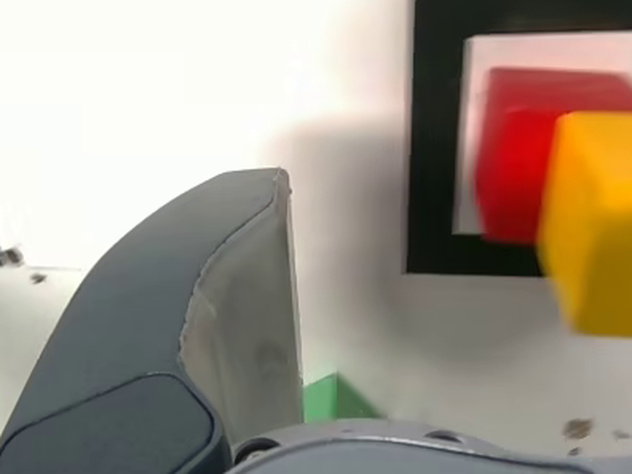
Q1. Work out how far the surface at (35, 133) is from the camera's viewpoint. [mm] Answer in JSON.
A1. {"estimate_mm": 227}

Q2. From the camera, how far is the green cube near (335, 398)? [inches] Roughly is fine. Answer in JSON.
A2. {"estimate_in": 10}

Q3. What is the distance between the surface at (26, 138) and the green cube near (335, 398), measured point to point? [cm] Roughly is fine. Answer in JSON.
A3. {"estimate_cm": 16}

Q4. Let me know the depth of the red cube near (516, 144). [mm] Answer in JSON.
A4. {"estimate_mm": 167}

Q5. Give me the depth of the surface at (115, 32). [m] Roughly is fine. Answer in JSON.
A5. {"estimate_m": 0.20}

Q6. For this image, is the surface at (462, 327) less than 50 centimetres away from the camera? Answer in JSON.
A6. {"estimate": true}

